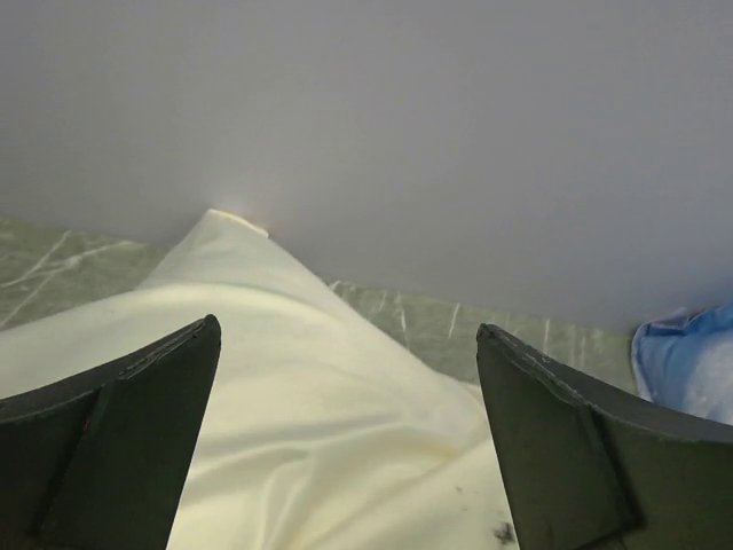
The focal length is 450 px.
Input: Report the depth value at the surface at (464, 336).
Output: around 62 centimeters
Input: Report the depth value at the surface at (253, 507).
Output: around 25 centimeters
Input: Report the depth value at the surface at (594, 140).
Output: around 42 centimeters
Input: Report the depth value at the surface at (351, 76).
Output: around 38 centimeters
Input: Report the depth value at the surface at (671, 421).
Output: around 7 centimeters
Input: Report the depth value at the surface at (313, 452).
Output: around 27 centimeters
